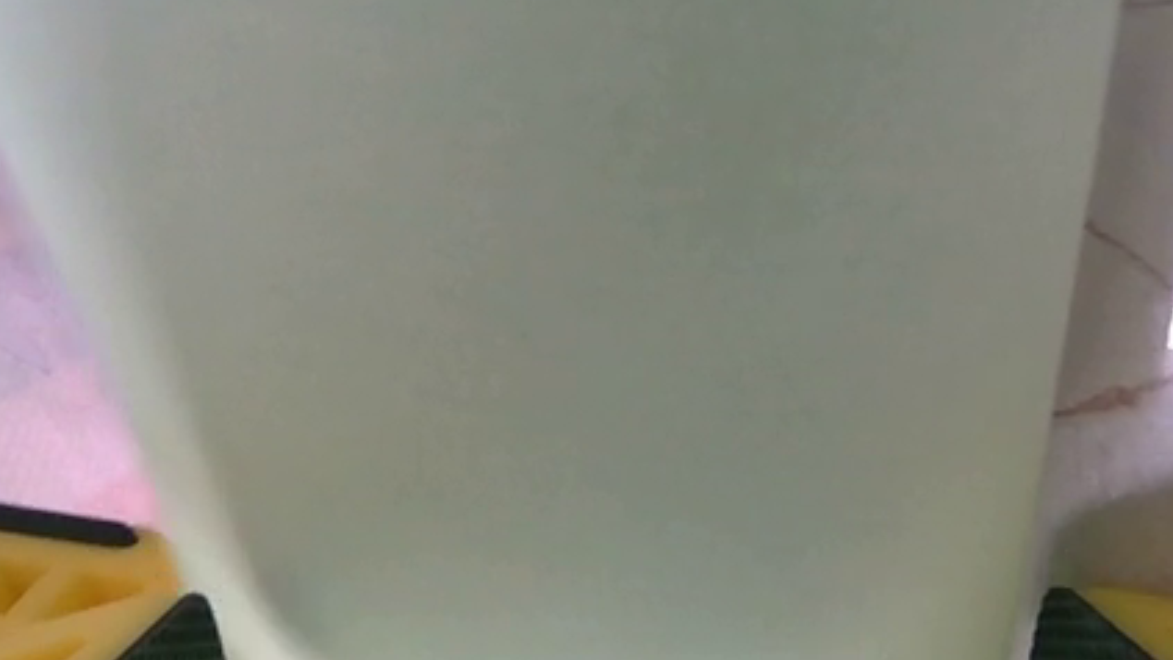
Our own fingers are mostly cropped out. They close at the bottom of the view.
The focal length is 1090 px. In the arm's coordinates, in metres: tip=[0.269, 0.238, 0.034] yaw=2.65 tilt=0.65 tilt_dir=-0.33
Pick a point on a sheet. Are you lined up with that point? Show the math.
Sheet: pixel (622, 120)
Spot straight below the gripper: (630, 641)
Offset right in the image: about -0.006 m
Offset up in the image: about 0.045 m
Image right, in the arm's axes = (cos(yaw), sin(yaw)) = (cos(2.65), sin(2.65)) = (-0.882, 0.472)
Image up, in the arm's axes = (-sin(yaw), cos(yaw)) = (-0.472, -0.882)
Move = offset right * image right + offset up * image up = -0.006 * (-0.882, 0.472) + 0.045 * (-0.472, -0.882) = (-0.016, -0.043) m
Goal = tip + move = (0.269, 0.238) + (-0.016, -0.043) = (0.253, 0.195) m
Length of the move = sqrt((-0.016)^2 + (-0.043)^2) = 0.046 m
Lined up (within 0.02 m)? 0.046 >= 0.02, so no
